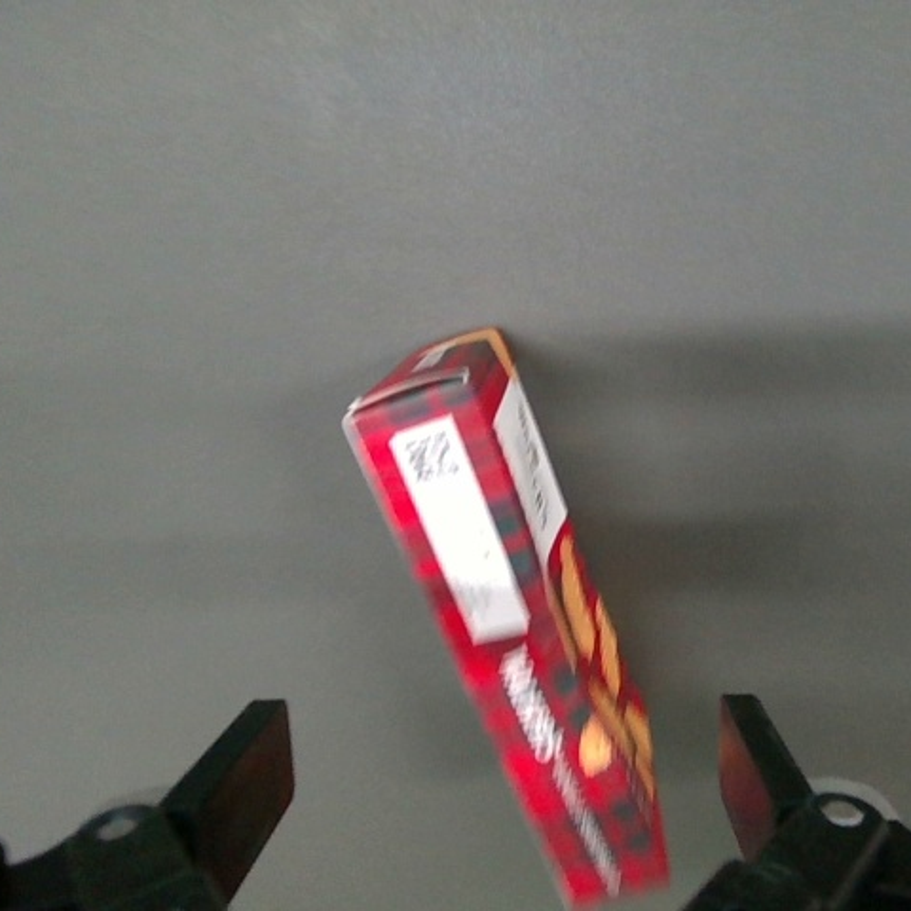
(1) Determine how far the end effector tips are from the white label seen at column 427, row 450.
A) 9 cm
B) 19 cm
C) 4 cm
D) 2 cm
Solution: A
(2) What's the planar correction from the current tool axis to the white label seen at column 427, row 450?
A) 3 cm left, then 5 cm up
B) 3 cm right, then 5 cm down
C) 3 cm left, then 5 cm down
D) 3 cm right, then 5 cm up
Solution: A
